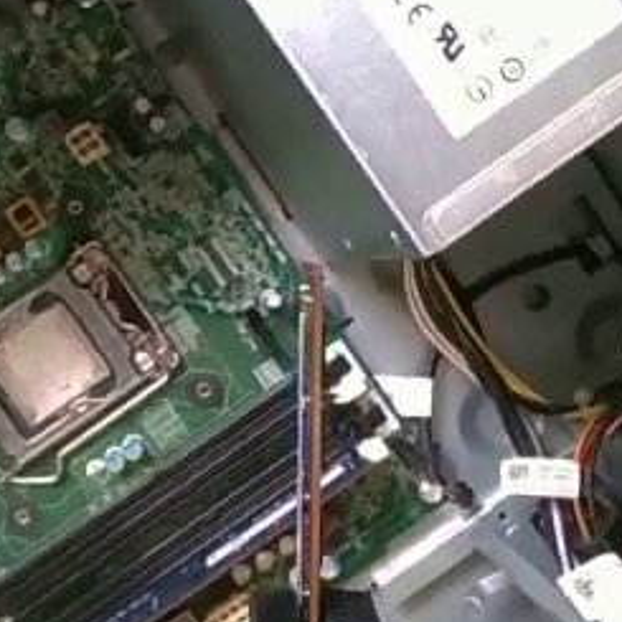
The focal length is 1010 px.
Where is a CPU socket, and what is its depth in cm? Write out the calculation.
Pixel: (72, 351)
Edges: (15, 302), (105, 422)
Size in the image = sqrt((105 - 15)^2 + (422 - 302)^2) = 150 px
True size ≈ 5.0 cm
Distance = focal length * true size / size in the image = 1010 * 5.0 / 150 = 33.7 cm
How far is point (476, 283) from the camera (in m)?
0.352
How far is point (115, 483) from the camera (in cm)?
34.3
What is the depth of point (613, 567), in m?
0.248
